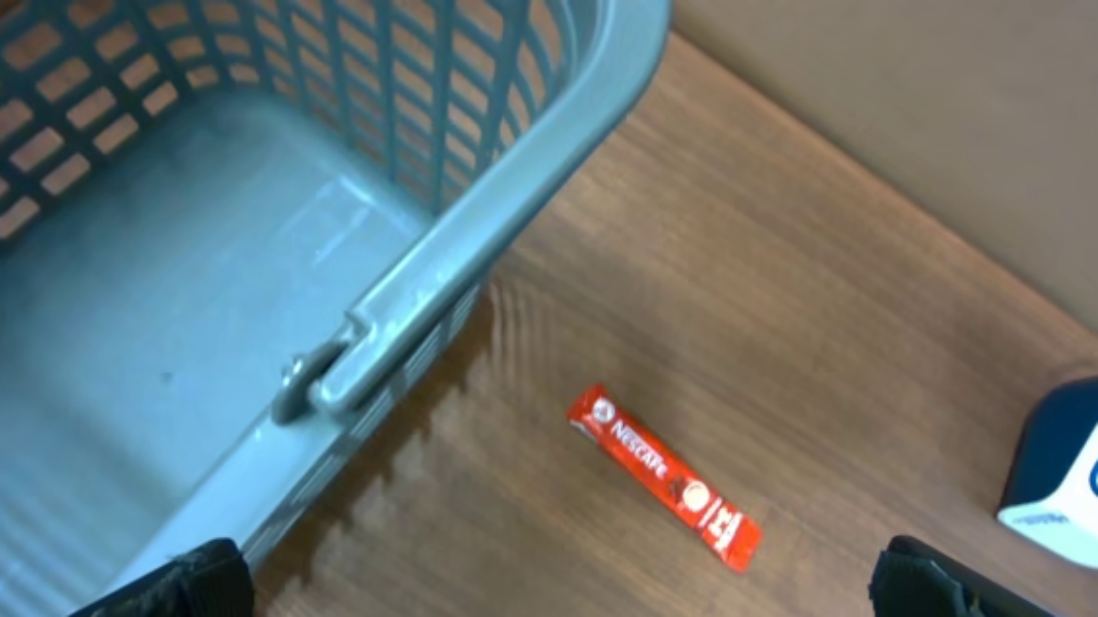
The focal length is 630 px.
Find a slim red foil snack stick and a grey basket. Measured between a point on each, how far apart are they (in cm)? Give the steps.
Slim red foil snack stick: at (730, 532), depth ≈ 41.9 cm
Grey basket: at (251, 173), depth ≈ 40.3 cm
Difference across the image ≈ 39.1 cm
Depth difference = 41.9 - 40.3 = 1.6 cm
Straight-line distance = √(difference across the image² + depth difference²) = √(39.1² + 1.6²) = 39.1 cm
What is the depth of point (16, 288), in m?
0.36
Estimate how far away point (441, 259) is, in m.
0.14
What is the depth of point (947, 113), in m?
0.44
